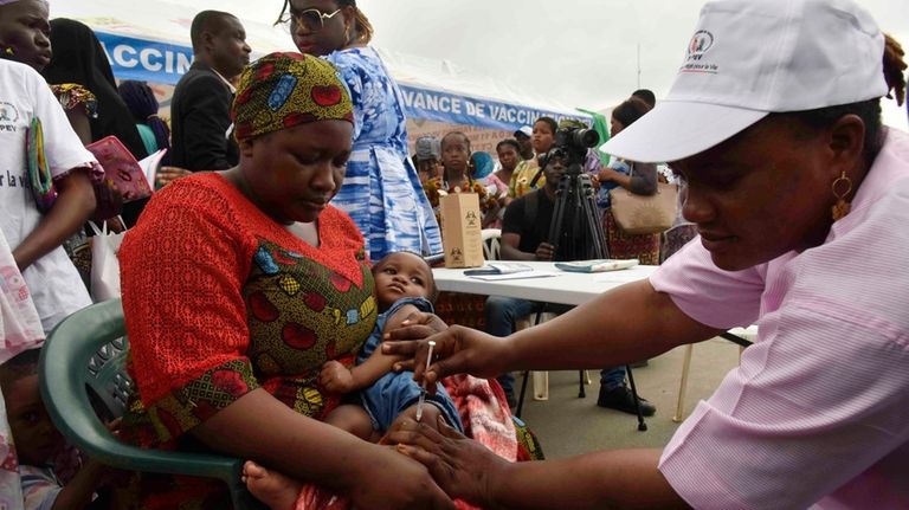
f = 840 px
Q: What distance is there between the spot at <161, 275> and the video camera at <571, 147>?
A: 2.01 meters.
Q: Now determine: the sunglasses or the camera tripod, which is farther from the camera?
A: The camera tripod.
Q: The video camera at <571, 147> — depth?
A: 3.10 meters.
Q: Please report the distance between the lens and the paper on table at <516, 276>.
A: 2.49 meters.
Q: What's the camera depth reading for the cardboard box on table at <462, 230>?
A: 2.75 meters.
